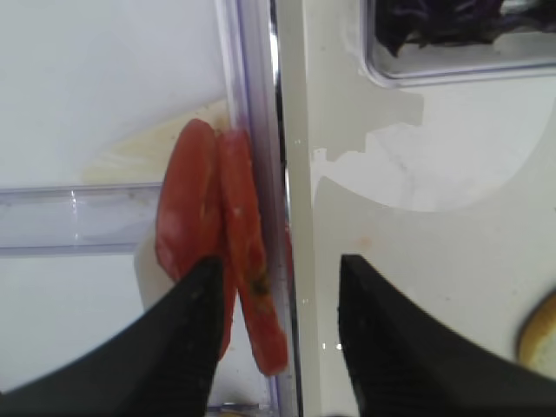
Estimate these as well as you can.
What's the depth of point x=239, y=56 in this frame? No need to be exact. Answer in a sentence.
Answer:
Its depth is about 168 mm.
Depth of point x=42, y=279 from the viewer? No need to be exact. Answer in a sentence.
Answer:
Point x=42, y=279 sits about 217 mm away.
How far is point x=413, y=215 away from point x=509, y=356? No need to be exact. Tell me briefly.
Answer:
Close to 94 mm.
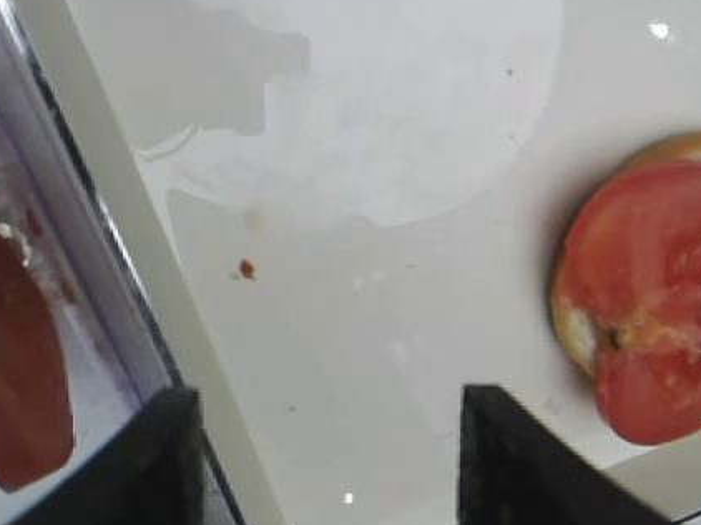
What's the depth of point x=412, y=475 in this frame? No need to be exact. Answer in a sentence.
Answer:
Its depth is about 271 mm.
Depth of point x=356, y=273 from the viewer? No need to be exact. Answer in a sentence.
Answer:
Point x=356, y=273 sits about 235 mm away.
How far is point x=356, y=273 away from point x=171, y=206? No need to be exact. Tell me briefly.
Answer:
Close to 56 mm.
